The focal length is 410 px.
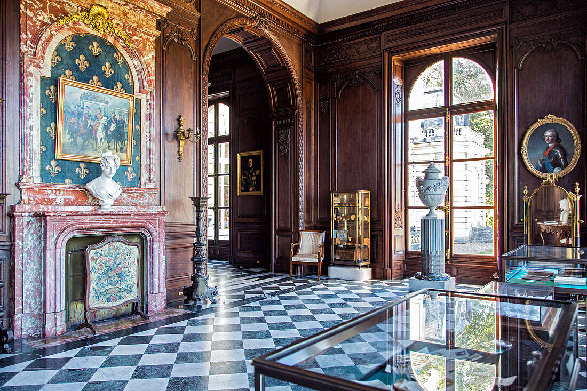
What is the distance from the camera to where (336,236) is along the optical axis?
7.71 meters

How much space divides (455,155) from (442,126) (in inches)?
24.9

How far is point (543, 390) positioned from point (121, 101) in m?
5.07

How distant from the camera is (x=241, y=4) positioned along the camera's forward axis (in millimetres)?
6773

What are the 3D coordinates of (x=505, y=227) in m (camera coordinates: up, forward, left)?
(-0.51, 6.46, -3.37)

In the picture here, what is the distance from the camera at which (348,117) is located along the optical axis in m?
8.17

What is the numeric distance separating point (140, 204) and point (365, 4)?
222 inches

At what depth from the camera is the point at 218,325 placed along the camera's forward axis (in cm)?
449

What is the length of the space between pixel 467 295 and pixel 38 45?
15.4ft

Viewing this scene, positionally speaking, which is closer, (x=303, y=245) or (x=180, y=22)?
(x=180, y=22)

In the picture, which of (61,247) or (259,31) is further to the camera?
(259,31)

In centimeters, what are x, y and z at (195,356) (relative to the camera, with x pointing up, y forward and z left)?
(-140, 354, 86)

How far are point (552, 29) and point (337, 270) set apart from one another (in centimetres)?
526

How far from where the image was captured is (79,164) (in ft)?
15.0

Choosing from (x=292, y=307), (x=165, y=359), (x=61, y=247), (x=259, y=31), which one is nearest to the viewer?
(x=165, y=359)

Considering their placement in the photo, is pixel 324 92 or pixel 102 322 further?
pixel 324 92

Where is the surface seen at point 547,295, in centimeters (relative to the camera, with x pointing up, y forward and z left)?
(-83, 336, -211)

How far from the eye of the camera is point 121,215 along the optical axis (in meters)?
4.70

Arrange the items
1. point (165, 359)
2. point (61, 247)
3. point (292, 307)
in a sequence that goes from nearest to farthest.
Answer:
1. point (165, 359)
2. point (61, 247)
3. point (292, 307)

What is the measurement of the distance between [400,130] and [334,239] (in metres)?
2.47

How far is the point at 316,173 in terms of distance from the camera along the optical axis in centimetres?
848

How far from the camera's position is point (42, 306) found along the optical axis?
4.11 meters

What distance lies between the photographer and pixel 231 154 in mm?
9859
